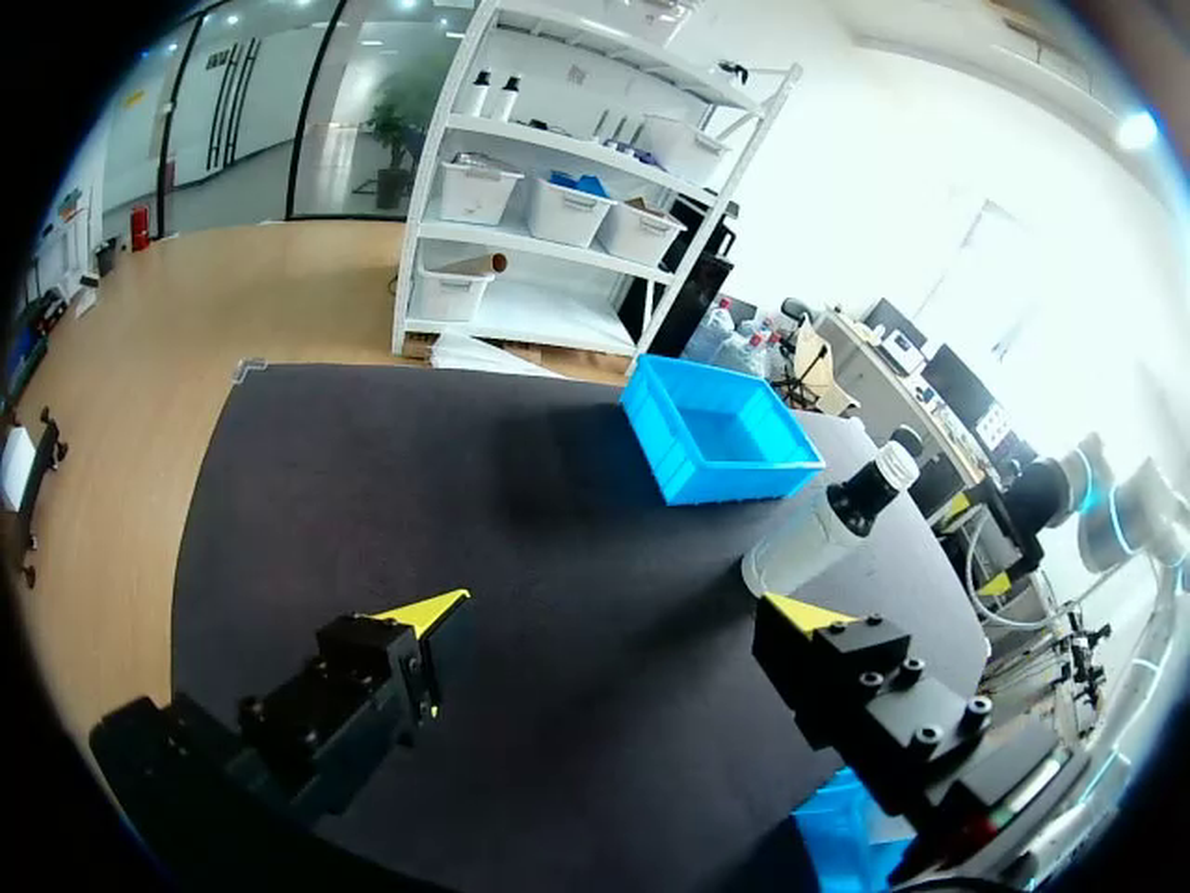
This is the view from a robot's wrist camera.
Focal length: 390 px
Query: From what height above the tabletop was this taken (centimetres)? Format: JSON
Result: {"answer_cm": 27.7}
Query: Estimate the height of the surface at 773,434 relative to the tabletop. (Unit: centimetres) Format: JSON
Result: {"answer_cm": 4.0}
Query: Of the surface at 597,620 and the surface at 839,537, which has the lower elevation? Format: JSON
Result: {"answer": "surface at 597,620"}
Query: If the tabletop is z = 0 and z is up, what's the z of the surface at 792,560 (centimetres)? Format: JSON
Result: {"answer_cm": 6.2}
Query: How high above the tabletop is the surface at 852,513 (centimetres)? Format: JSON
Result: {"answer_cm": 13.8}
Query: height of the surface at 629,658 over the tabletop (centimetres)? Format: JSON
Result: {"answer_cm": 0.0}
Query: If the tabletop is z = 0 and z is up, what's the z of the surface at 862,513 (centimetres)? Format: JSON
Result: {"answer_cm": 14.2}
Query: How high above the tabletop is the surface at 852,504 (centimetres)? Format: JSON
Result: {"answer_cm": 14.2}
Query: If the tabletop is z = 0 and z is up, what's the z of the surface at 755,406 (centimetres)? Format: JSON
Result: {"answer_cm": 4.3}
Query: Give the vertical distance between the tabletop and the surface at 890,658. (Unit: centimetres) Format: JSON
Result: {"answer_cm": 23.4}
